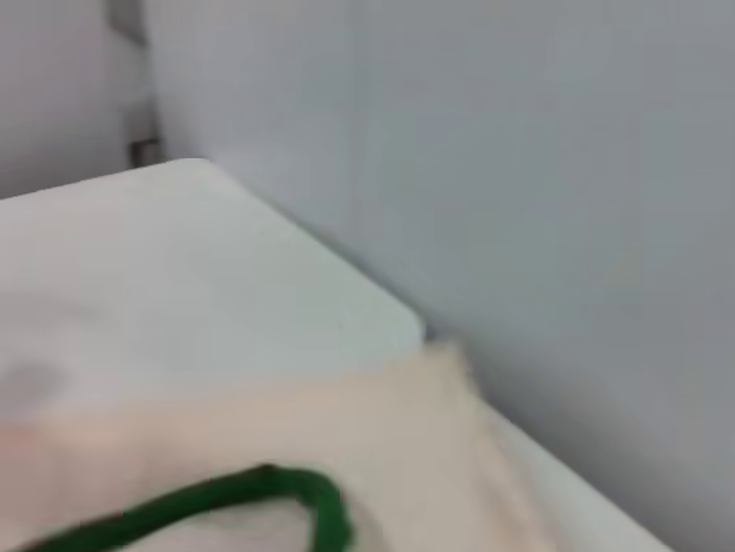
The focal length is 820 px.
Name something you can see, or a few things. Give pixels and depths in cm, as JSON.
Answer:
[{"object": "table", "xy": [154, 278], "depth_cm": 62.3}, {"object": "handbag", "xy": [398, 439], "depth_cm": 42.6}, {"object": "green handle", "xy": [222, 502], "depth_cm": 39.3}]

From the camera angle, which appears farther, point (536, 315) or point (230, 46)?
point (230, 46)

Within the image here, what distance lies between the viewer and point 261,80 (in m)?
0.673

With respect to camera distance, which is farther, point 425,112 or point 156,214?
point 156,214

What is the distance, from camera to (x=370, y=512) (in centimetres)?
38.3

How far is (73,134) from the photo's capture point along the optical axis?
2.692ft

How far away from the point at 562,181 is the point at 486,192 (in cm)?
6.3

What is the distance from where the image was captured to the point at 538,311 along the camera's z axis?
1.484 feet

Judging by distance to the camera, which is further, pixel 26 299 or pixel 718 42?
pixel 26 299

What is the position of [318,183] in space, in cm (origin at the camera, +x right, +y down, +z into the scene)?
(-3.8, -7.3, 64.6)

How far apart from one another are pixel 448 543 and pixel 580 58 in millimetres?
226

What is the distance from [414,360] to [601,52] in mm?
206

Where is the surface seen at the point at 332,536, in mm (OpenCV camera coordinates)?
(-16, 116, 369)

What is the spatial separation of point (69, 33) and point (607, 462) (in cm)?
62.2

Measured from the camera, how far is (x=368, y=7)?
512mm

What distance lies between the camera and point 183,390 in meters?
0.497

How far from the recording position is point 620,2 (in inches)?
13.44

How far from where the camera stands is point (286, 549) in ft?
1.212
